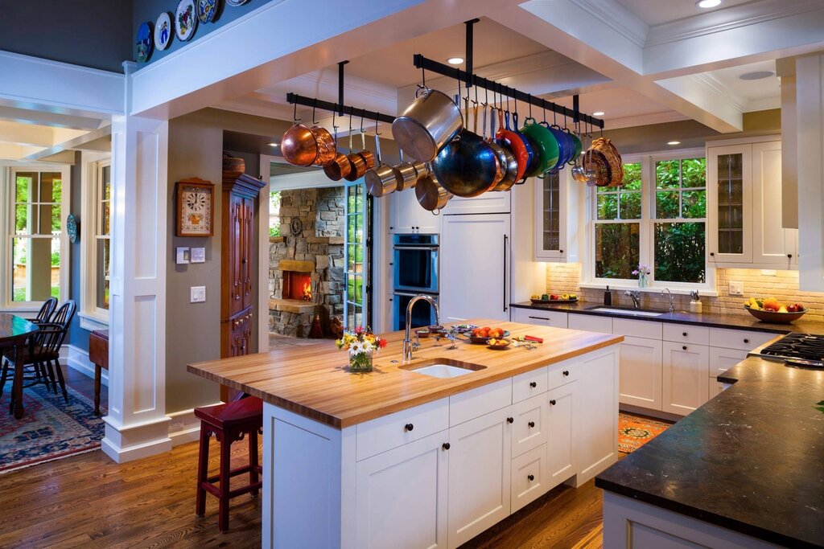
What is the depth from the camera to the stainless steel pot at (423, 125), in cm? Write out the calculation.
Opposite edges: (451, 98), (403, 152)
Actual size across the line of sight ≈ 30.0 cm
Size in the image = √((451 − 403)² + (152 − 98)²) = 72 px
Focal length ≈ 570 px
Depth = focal length × actual size ÷ size in the image = 570 × 30.0 ÷ 72 = 237.5 cm
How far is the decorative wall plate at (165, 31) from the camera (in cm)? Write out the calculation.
Opposite edges: (163, 12), (163, 50)
Actual size across the line of sight ≈ 23.2 cm
Size in the image = 50 − 12 = 38 px
Depth = focal length × actual size ÷ size in the image = 570 × 23.2 ÷ 38 = 348.0 cm
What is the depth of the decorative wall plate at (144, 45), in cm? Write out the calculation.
Opposite edges: (144, 21), (144, 63)
Actual size across the line of sight ≈ 26.4 cm
Size in the image = 63 − 21 = 42 px
Depth = focal length × actual size ÷ size in the image = 570 × 26.4 ÷ 42 = 358.3 cm
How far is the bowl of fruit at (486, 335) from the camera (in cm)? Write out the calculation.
Opposite edges: (469, 336), (509, 333)
Actual size across the line of sight ≈ 25.0 cm
Size in the image = √((509 − 469)² + (336 − 333)²) = 40 px
Depth = focal length × actual size ÷ size in the image = 570 × 25.0 ÷ 40 = 356.2 cm
